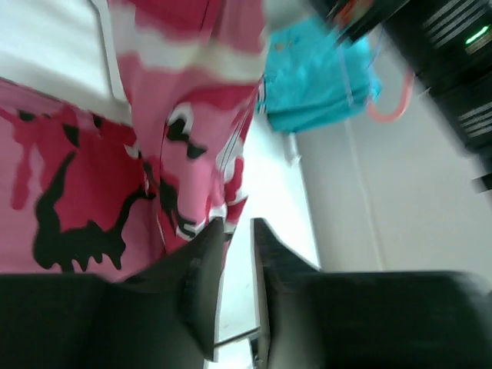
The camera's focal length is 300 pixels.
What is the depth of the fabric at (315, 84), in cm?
74.1
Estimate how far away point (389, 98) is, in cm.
79.9
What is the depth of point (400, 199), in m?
0.755
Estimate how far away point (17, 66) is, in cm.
33.4
